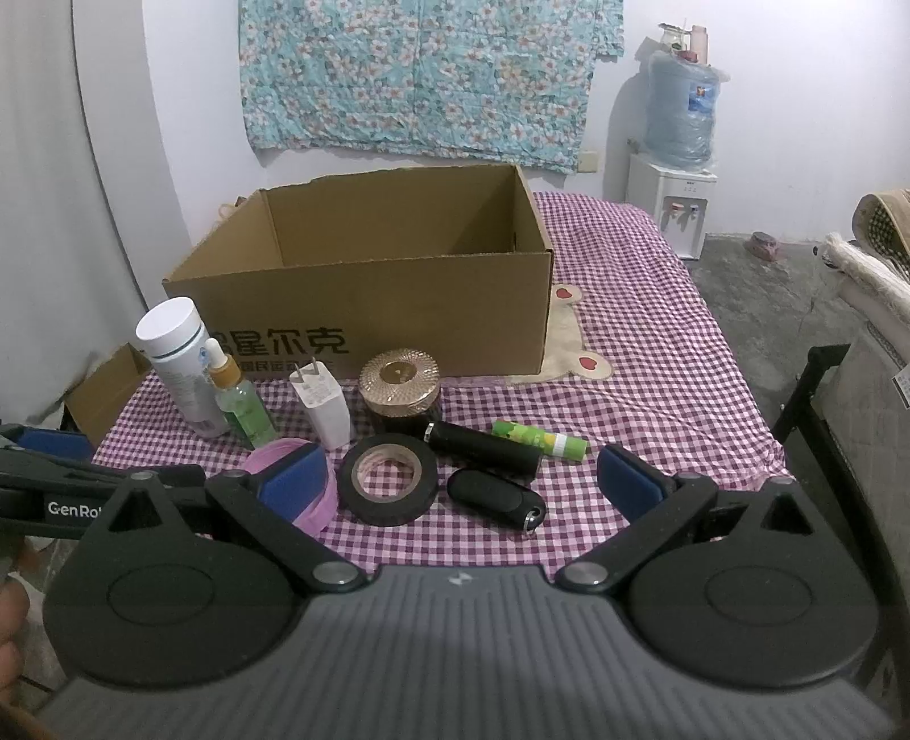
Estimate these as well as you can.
- I'm curious how wide the black key fob at pixel (495, 498) is.
- 2.8 cm
- Give me the depth of the green tube at pixel (538, 440).
(A) 13.5 cm
(B) 29.3 cm
(C) 2.8 cm
(D) 6.2 cm
- B
- What is the real-world size of the black key fob at pixel (495, 498) at its longest?
(A) 6.9 cm
(B) 4.1 cm
- A
- I'd like to know the distance between the green tube at pixel (538, 440) and the black cylinder at pixel (484, 452).
(A) 2.0 cm
(B) 4.0 cm
(C) 8.2 cm
- B
